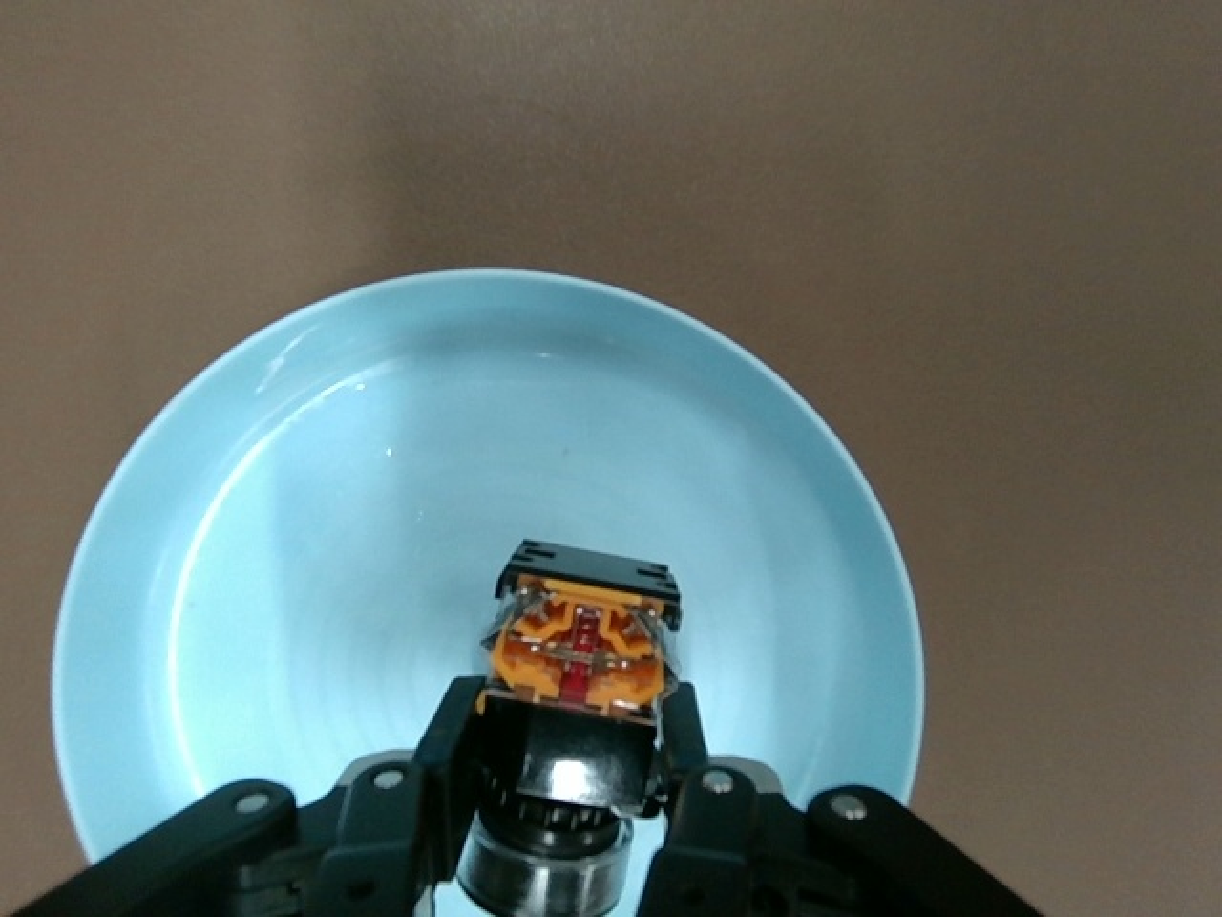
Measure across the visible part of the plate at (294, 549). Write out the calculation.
Real size ≈ 17.4 cm
Edges: (70, 579), (885, 520)
Size in pixels = √((885 - 70)² + (579 - 520)²) = 817 px
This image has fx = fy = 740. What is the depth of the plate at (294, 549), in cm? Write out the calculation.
Distance from the camera = focal length · real size / size in pixels = 740 · 17.4 / 817 = 15.8 cm
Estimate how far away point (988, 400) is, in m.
0.179
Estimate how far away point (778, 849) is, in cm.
10.8
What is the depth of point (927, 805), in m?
0.187
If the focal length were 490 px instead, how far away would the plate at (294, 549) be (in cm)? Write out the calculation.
Distance from the camera = focal length · real size / size in pixels = 490 · 17.4 / 817 = 10.4 cm
